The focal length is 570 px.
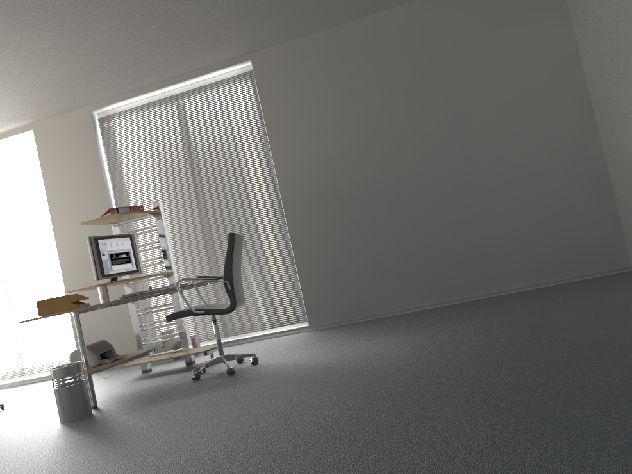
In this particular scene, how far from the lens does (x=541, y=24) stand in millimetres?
5325

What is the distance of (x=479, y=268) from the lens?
5.49m

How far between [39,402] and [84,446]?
7.70ft

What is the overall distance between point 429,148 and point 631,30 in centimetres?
207

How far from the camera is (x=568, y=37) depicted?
5.27 m

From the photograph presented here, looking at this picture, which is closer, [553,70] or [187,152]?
[553,70]

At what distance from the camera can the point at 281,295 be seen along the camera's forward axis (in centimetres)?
605

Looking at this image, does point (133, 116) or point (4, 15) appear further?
point (133, 116)

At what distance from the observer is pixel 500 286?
544cm

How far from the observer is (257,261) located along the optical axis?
6108mm

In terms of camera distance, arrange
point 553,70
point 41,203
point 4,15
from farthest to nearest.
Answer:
point 41,203, point 553,70, point 4,15

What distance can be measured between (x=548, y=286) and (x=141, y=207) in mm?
3845

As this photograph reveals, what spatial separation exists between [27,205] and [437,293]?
16.4 feet

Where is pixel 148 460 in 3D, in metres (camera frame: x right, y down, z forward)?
(-0.74, 0.99, 2.51)

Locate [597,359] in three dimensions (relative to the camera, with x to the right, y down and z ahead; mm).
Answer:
(1256, 547, 2546)

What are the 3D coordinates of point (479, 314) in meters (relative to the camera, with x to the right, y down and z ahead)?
(1.30, 0.62, 4.53)

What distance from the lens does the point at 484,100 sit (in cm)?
546

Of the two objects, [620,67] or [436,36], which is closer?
[620,67]

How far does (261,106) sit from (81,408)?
3.49 m

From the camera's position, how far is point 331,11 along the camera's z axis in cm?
542

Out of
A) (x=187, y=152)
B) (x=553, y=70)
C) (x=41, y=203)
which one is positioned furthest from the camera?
(x=41, y=203)

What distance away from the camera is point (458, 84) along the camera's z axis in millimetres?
5510

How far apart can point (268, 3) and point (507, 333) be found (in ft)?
11.2
